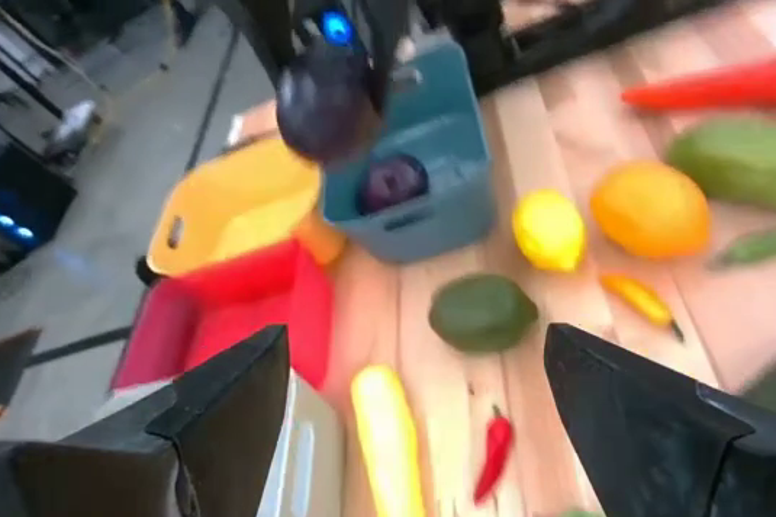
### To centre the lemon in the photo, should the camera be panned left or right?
right

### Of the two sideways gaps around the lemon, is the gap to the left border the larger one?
yes

